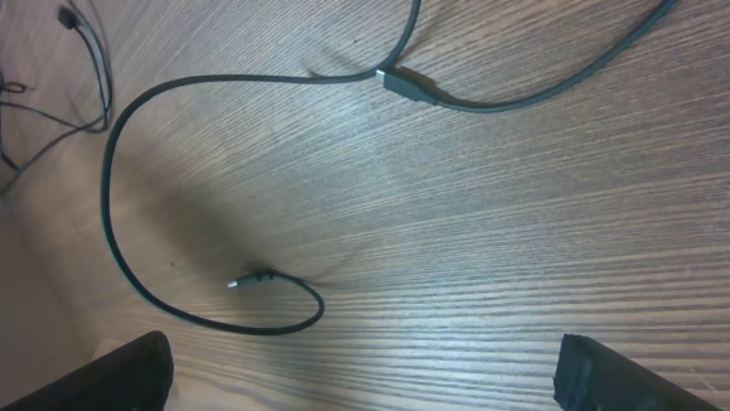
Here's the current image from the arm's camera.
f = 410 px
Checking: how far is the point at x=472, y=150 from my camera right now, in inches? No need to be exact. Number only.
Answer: 9
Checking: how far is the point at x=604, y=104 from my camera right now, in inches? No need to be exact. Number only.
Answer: 7
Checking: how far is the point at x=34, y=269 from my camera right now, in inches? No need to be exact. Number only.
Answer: 30
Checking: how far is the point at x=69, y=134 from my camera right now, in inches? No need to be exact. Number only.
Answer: 20
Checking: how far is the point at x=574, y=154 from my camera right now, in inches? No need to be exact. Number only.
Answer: 8
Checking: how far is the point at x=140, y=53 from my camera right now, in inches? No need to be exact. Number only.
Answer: 15
